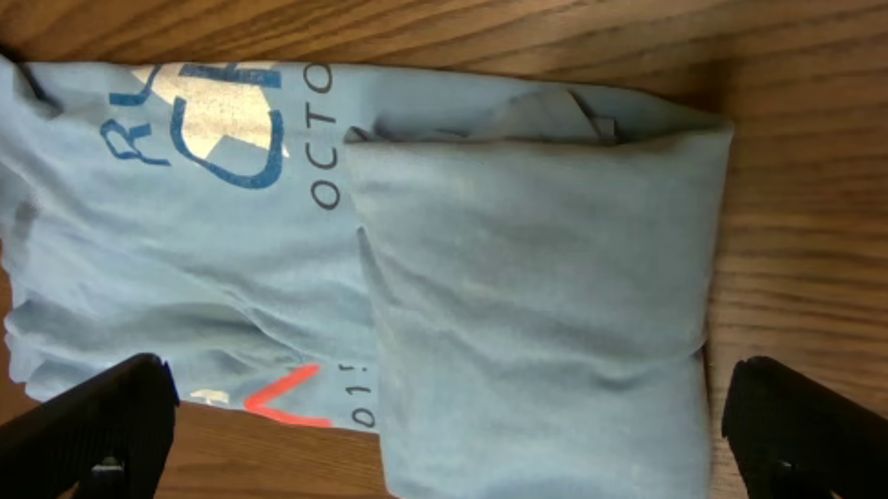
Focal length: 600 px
What is the forward (approach-axis) distance from the jaw tips to the grey fabric garment at column 424, row 282 in centimetres?
Estimated 10.4 cm.
how far left-right is the grey fabric garment at column 424, row 282 relative to the hand
(in centimetres)
Approximately 1.0 cm to the left.
